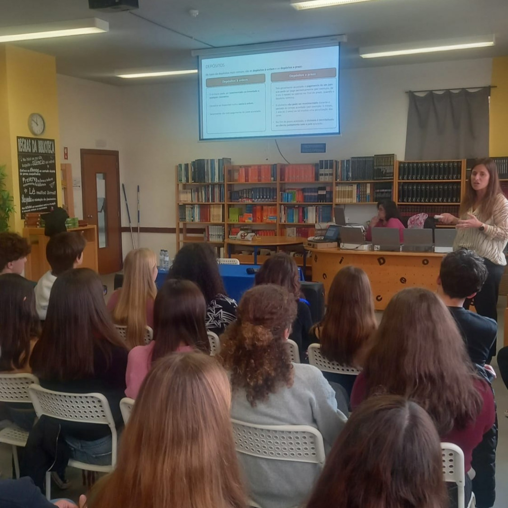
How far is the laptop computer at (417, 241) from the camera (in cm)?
559.8
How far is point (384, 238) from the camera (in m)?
5.762
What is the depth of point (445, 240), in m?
5.602
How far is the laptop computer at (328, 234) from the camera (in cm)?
629.3
